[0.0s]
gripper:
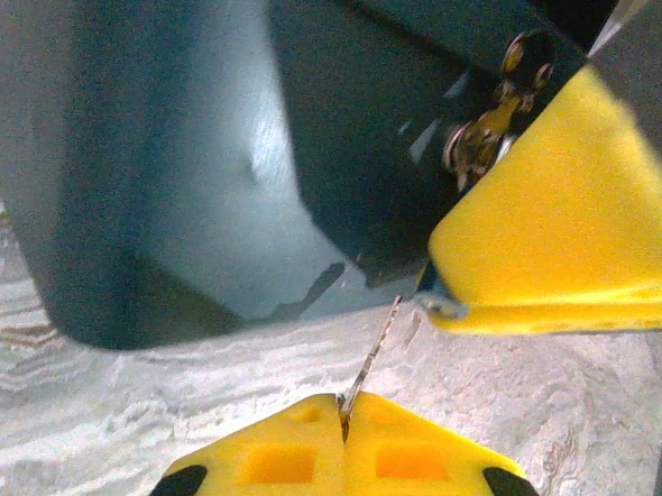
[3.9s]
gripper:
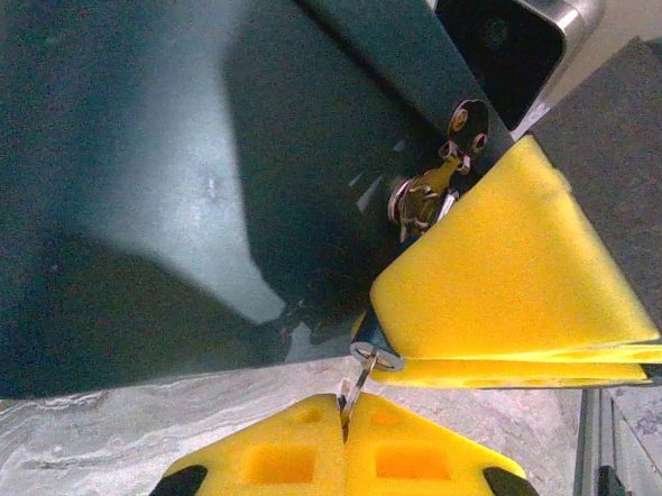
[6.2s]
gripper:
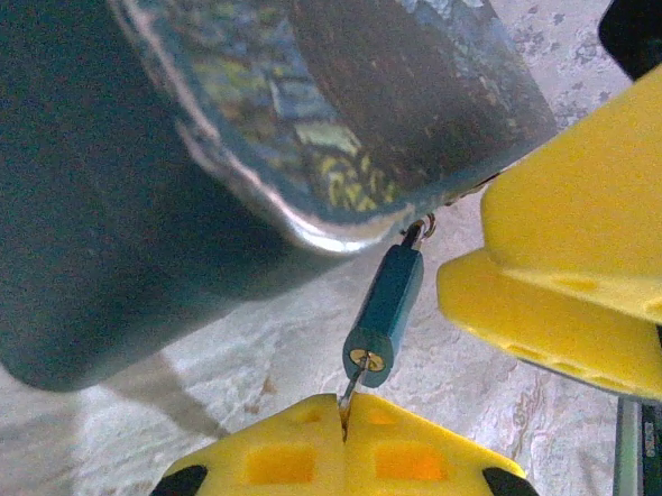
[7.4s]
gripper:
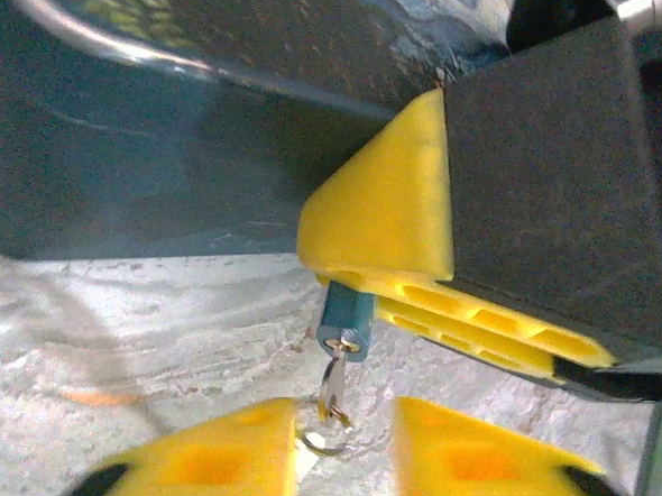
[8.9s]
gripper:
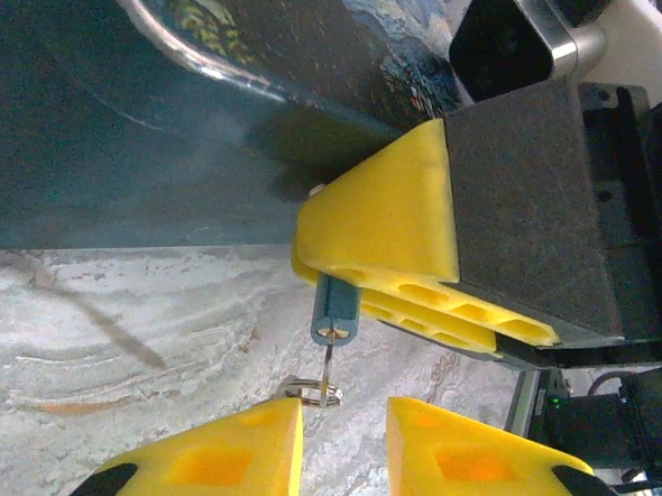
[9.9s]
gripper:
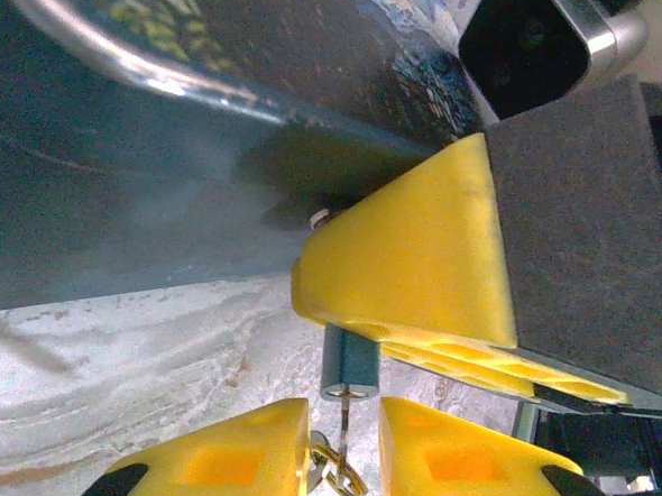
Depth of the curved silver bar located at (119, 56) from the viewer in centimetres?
Roughly 4.4 cm
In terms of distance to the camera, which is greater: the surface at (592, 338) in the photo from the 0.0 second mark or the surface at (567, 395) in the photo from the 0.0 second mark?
The surface at (592, 338) in the photo from the 0.0 second mark
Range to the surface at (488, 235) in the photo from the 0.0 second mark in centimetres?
Roughly 8.0 cm
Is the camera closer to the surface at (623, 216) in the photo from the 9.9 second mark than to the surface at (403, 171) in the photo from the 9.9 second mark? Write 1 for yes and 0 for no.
1
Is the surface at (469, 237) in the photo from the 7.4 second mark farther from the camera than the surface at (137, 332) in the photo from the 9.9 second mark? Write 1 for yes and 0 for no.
0
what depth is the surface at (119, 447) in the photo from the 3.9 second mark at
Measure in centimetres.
Roughly 14.0 cm
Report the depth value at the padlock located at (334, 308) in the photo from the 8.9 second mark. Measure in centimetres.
Roughly 10.0 cm
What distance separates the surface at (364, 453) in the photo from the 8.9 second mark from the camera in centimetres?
Roughly 18.9 cm
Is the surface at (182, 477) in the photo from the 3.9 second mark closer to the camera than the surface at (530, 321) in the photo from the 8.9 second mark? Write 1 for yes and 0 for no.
1
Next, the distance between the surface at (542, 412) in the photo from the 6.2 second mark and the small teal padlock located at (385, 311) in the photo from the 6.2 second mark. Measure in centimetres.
Roughly 17.6 cm
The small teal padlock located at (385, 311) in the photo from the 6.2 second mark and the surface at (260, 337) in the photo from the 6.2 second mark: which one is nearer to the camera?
The small teal padlock located at (385, 311) in the photo from the 6.2 second mark
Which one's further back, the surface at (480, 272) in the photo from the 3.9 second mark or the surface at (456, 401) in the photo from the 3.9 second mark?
The surface at (456, 401) in the photo from the 3.9 second mark
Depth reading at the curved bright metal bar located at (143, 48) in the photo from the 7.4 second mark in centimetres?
Roughly 6.2 cm
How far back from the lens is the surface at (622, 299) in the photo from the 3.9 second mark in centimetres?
Roughly 6.1 cm
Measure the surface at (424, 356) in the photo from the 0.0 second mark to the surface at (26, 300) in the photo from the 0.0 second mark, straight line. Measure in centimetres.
Roughly 17.5 cm
